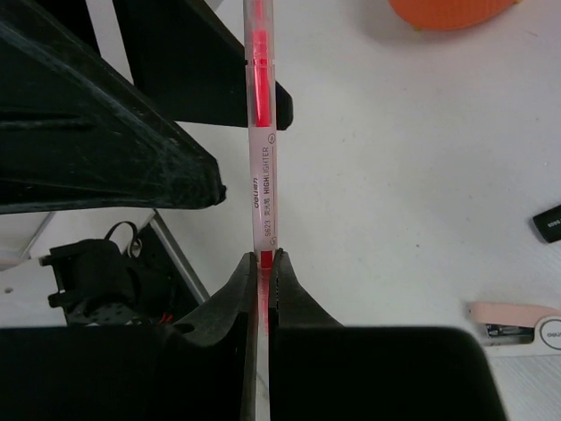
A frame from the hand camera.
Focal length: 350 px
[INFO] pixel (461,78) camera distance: 0.34 metres
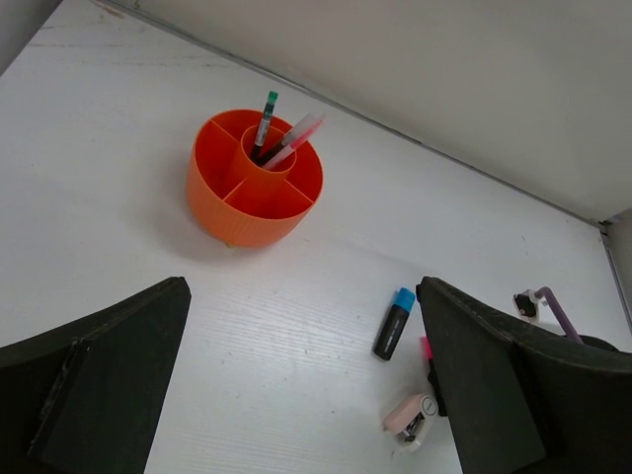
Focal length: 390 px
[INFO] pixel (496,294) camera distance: 0.64 metres
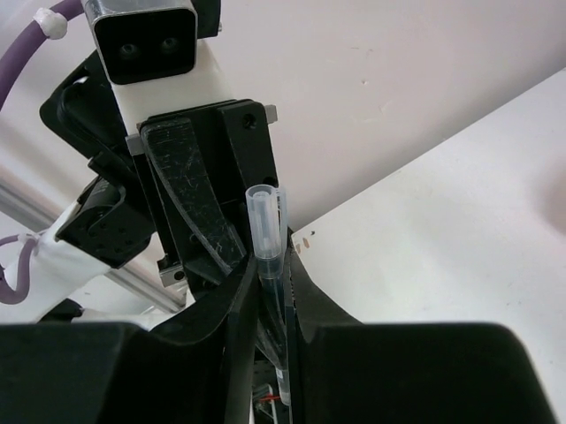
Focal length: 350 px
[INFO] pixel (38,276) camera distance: 0.32 metres
